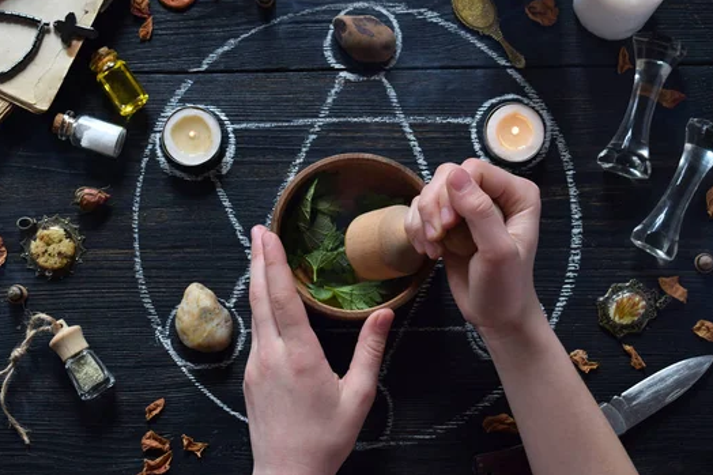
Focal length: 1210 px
Operator: Range to the wooden pestle? Reply in plain English.
Robot: The wooden pestle sits about 75.0 centimeters away.
Operator: What depth does the camera see the glass vial located at (80,362) at? Reply in plain English.
Robot: That's 82.5 centimeters.
Operator: Give the depth of the surface at (564,305) relative to the camera. Reply in plain English.
Robot: About 84.5 centimeters.
Operator: Say how far the wooden pestle located at (393,244) is from the glass vial located at (80,362). Reply in plain English.
Robot: Roughly 23.9 centimeters.
Operator: Depth of the surface at (123,155) from the viewer? Reply in plain English.
Robot: Its depth is about 85.4 centimeters.
Operator: So how far away from us is the surface at (393,31) in this picture? Reply in plain English.
Robot: Somewhere near 85.9 centimeters.
Operator: How far do you reckon the surface at (564,305) is from the surface at (123,155)? Reply in plain English.
Robot: 32.7 centimeters or so.
Operator: Work out how far the surface at (187,4) is from the camera's viewpoint. Reply in plain English.
Robot: I'd estimate 86.1 centimeters.
